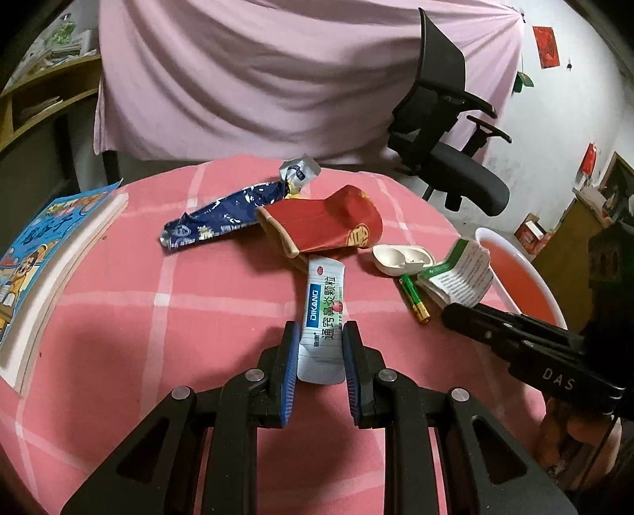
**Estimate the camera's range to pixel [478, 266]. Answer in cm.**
approximately 15.9 cm

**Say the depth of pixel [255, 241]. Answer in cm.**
approximately 16.3 cm

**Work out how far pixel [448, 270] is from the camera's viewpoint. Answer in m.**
approximately 0.177 m

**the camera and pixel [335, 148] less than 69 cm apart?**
nope

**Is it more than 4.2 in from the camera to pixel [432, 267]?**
yep

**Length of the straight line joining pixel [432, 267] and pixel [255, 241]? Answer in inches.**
approximately 5.4 in

